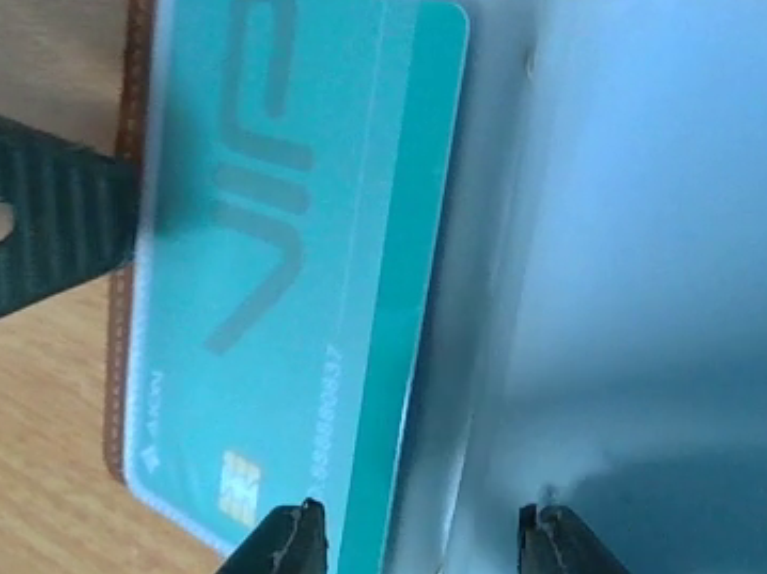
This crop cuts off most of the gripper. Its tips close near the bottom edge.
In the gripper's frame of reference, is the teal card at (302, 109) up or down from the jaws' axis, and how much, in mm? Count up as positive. 40
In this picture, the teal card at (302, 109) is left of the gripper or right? left
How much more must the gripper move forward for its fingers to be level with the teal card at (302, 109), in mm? 40
